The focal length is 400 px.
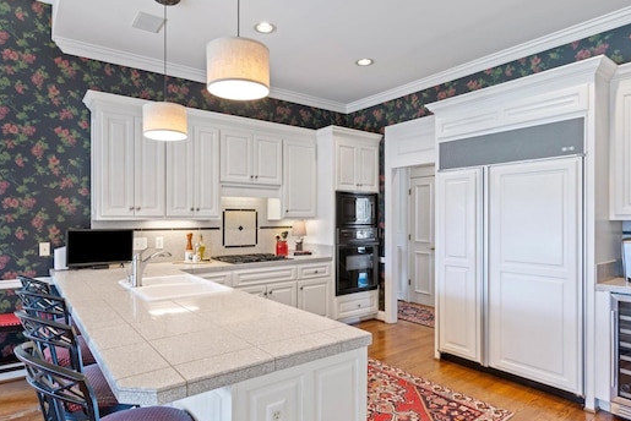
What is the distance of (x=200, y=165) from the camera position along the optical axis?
13.3ft

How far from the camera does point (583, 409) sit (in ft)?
9.47

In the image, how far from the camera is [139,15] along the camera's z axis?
3118 mm

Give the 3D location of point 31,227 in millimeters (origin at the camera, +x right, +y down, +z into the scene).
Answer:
(-2465, 145, 3400)

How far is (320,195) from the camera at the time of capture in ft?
16.4

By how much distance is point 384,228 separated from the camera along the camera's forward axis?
5.23 meters

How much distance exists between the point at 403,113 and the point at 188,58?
8.51 feet

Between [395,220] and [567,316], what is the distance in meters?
2.45

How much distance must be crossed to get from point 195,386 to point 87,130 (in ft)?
11.0

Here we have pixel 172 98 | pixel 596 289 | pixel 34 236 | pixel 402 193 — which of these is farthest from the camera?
pixel 402 193

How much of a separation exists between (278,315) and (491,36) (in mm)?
3149

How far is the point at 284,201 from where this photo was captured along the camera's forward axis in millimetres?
4729

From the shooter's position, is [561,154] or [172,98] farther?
[172,98]

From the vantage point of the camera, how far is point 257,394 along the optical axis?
130 cm

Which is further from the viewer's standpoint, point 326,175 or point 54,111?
point 326,175

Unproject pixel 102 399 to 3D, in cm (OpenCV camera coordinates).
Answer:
(-90, 80, 165)

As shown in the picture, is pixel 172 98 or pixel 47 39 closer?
pixel 47 39

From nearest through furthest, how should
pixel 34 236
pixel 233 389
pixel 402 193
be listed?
pixel 233 389, pixel 34 236, pixel 402 193

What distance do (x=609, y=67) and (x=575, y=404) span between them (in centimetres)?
249

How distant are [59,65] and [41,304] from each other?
2493 millimetres

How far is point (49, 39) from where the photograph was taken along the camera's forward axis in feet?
11.5

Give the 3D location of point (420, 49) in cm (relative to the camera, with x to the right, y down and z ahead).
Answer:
(100, -153, 385)

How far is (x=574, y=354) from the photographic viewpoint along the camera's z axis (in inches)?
117
